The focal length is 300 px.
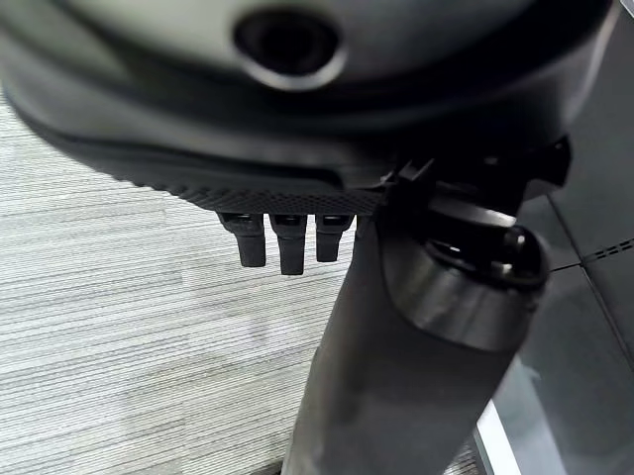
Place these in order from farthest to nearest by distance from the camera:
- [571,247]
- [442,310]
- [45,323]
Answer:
[571,247]
[45,323]
[442,310]

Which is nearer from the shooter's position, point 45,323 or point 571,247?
point 45,323

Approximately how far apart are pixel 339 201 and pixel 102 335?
52.3 centimetres

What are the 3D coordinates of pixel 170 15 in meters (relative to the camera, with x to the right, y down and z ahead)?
(-0.024, -0.035, 0.044)

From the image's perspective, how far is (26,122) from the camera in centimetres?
6.0

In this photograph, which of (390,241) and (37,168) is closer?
(390,241)

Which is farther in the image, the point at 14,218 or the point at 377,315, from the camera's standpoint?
the point at 14,218

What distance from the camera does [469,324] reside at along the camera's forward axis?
2.47 inches

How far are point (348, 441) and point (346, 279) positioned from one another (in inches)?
1.94

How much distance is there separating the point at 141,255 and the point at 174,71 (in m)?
0.52

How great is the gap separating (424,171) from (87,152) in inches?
2.89

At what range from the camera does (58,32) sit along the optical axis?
0.04m

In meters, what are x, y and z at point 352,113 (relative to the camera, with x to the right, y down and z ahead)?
(0.004, -0.026, 0.058)

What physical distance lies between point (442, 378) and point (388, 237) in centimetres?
3.5

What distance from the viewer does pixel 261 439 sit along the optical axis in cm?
44.9

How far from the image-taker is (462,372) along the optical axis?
0.07 metres

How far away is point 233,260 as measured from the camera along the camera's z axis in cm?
51.9

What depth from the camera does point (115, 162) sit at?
0.218ft

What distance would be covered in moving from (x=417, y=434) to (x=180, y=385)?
472 mm

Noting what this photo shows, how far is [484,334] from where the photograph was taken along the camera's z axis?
63 millimetres

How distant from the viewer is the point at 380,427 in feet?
0.27

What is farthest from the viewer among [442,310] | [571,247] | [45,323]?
[571,247]

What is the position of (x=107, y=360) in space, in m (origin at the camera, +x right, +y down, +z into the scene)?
(-0.329, 0.164, 0.441)
